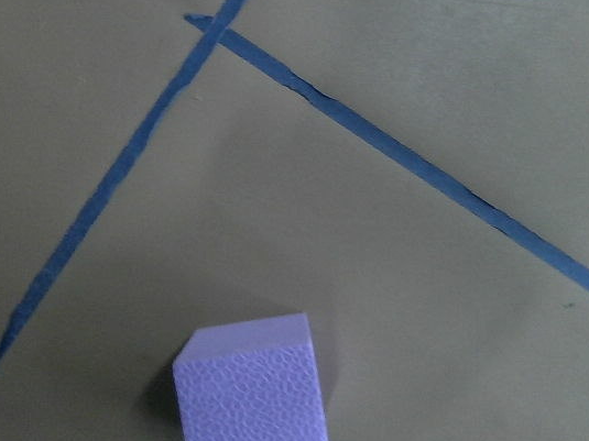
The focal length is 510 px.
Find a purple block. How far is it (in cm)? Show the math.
Position in the image: (246, 376)
Edges: (180, 408), (318, 386)
Size in the image = √((318 − 180)² + (408 − 386)²) = 140 px
Physical size ≈ 6.1 cm
Distance from the camera = focal length × physical size ÷ size in the image = 510 × 6.1 ÷ 140 = 22.2 cm
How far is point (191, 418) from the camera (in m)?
0.220
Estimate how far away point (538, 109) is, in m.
0.278
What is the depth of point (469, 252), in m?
0.278
